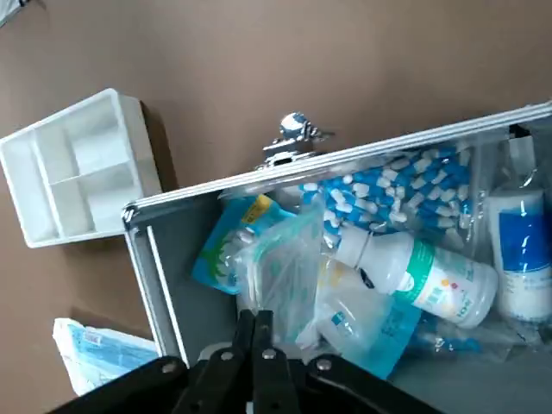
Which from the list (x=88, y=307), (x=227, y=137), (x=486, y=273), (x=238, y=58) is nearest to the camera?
(x=486, y=273)

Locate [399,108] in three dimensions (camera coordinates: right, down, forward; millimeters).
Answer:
(91, -75, 247)

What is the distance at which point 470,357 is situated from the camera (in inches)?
9.02

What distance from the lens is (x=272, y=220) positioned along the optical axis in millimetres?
279

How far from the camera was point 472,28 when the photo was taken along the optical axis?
0.220 m

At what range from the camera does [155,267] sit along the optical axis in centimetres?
23.4

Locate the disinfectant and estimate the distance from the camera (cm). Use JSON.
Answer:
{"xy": [413, 270], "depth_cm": 21.7}

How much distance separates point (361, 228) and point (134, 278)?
11.91 inches

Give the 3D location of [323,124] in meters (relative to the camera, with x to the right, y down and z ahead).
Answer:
(0.038, -0.069, 0.274)

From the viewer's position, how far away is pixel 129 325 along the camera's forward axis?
436 mm

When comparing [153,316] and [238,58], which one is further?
[238,58]

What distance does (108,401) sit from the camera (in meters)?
0.088

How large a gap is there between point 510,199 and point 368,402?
171mm

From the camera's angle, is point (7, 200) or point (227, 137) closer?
point (227, 137)

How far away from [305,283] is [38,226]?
43.1 cm

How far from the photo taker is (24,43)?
0.418 metres

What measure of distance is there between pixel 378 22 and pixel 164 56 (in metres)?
0.206

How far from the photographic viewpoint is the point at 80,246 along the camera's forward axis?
0.452 m
